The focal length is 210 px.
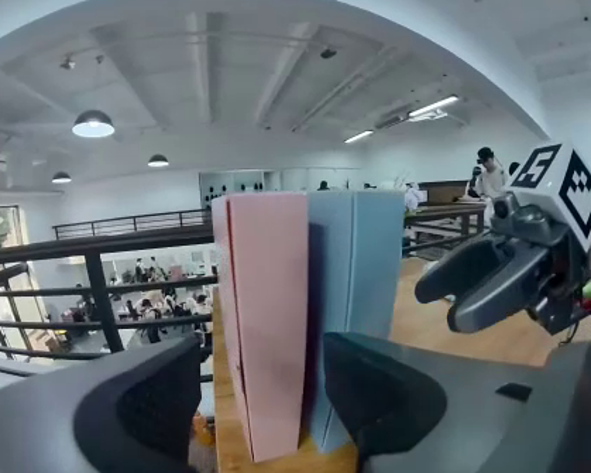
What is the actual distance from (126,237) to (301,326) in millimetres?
841

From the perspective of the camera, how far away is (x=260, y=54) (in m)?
2.978

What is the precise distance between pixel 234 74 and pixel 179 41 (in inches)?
54.28

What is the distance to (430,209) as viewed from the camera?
1240mm

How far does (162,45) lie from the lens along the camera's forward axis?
2165mm

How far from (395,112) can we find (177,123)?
5.880m

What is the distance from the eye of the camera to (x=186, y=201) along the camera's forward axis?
19.712 ft

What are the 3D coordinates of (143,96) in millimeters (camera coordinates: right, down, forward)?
(-3016, -2928, 3197)

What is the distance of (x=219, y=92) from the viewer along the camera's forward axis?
400.3cm

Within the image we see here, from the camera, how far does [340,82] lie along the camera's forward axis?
391.2 centimetres

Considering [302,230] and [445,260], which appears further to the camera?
[445,260]

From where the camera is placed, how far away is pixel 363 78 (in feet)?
11.569

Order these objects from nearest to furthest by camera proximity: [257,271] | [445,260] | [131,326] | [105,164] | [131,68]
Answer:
[257,271], [445,260], [131,326], [131,68], [105,164]

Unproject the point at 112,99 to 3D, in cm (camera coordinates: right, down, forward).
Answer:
(-352.2, -278.4, 281.8)

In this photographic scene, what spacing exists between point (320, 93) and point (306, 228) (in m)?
5.397

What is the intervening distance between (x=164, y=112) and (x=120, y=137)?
1.794m

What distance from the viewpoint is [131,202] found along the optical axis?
5214mm

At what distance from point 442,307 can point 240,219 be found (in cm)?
67.7

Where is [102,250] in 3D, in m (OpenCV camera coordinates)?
(-0.769, 0.061, 0.645)

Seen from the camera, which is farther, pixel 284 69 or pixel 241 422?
pixel 284 69

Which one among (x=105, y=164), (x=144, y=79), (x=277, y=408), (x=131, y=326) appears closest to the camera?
(x=277, y=408)

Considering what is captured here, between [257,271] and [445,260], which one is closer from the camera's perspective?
[257,271]

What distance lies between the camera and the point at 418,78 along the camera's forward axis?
343.1 centimetres
